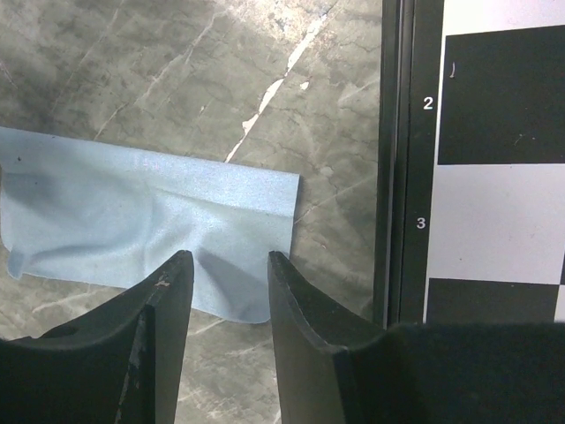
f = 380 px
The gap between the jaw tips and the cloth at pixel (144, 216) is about four centimetres.
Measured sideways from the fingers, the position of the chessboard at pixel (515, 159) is eight centimetres right.
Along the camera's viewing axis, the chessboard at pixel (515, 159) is eleven centimetres out.
